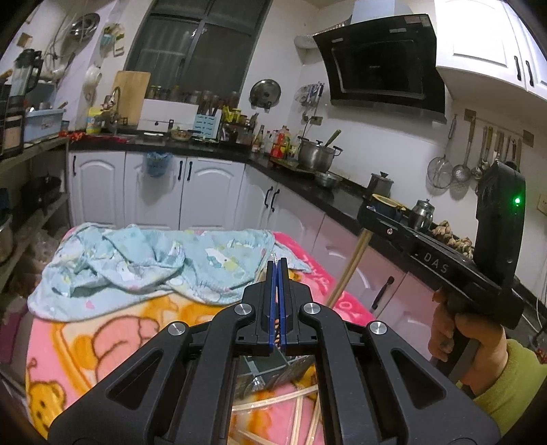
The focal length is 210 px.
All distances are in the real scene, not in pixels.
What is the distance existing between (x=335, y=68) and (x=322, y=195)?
1.029 m

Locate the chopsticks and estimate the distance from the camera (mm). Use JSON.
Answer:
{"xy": [349, 270], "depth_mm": 205}

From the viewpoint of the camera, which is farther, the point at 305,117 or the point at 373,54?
the point at 305,117

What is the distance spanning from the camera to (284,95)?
1.829 meters

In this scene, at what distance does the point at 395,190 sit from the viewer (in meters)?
1.064

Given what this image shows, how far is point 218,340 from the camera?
0.197 ft

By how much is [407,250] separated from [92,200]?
1.547 metres

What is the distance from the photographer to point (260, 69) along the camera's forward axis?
5.344 feet

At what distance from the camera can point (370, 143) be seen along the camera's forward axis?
1206mm

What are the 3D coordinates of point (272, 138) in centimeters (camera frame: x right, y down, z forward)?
(-0.9, -68.2, 172.6)

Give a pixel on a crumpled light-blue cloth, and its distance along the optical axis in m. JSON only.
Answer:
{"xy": [150, 264], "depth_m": 0.396}

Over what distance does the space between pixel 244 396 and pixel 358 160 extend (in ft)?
4.556

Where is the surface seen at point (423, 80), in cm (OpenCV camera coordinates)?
(75.7, -69.5, 68.3)

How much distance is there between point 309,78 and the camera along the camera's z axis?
5.570ft

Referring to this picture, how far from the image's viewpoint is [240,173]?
1.439 m

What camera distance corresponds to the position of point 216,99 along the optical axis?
1.619m

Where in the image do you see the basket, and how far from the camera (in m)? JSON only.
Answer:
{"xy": [274, 373], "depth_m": 0.222}

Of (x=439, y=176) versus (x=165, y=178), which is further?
(x=165, y=178)

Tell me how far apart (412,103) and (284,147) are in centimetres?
104.8
